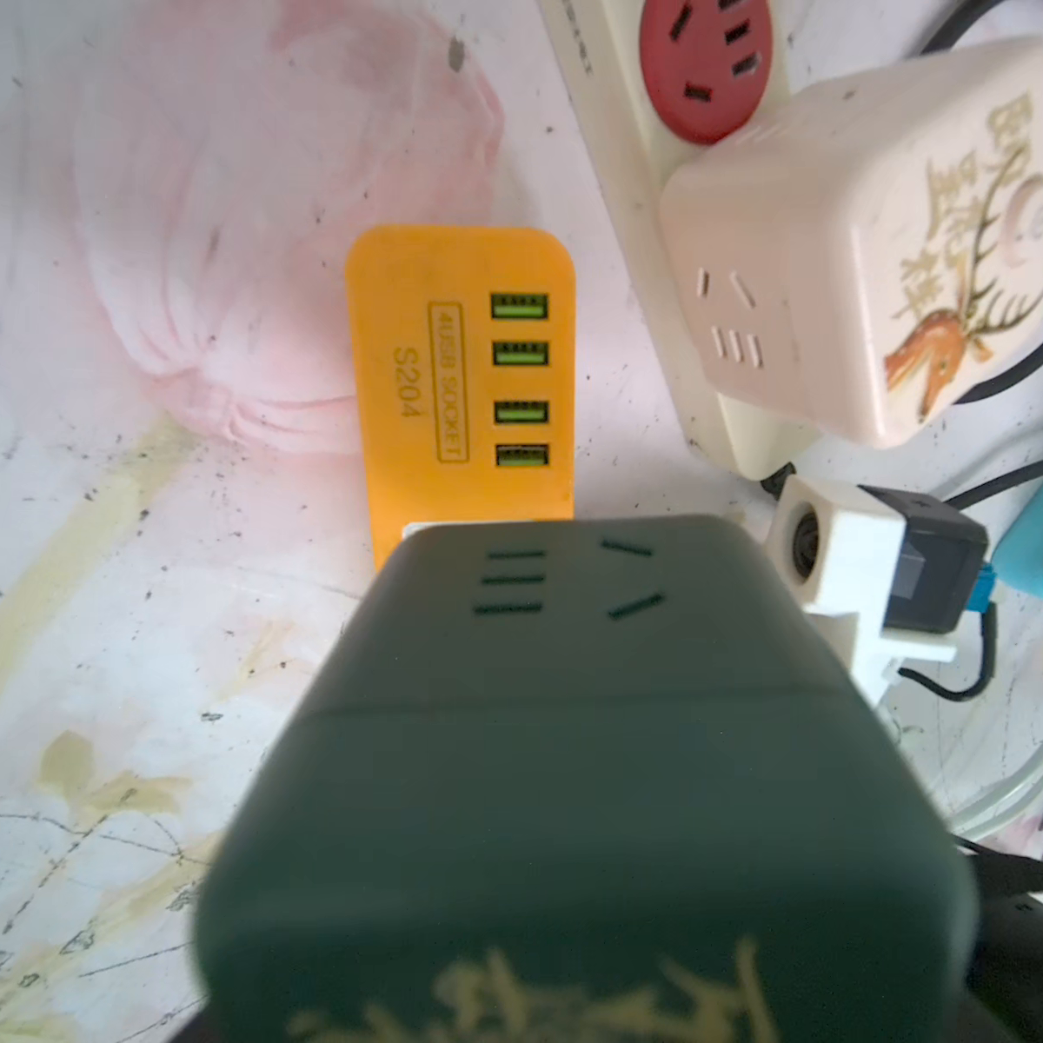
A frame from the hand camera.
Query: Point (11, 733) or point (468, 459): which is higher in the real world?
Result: Point (468, 459).
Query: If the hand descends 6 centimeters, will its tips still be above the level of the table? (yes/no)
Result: Yes.
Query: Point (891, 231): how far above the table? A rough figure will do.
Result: Around 9 centimeters.
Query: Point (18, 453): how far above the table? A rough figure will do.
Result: Around 0 centimeters.
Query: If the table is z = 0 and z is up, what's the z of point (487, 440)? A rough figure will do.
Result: Around 4 centimeters.
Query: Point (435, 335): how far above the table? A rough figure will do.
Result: Around 4 centimeters.
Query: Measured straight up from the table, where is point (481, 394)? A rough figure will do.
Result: Around 4 centimeters.
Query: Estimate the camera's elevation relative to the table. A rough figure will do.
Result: Around 17 centimeters.
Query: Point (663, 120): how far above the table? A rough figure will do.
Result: Around 3 centimeters.
